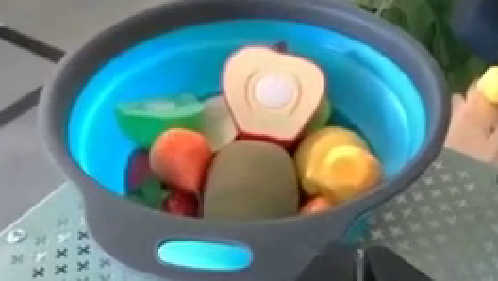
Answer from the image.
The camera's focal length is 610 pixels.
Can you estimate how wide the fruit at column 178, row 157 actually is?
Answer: Approx. 3.0 cm.
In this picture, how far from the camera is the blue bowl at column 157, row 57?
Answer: Approx. 35.6 cm.
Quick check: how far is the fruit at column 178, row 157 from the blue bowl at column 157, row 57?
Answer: Approx. 8.4 cm.
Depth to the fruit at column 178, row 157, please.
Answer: Approx. 30.2 cm.
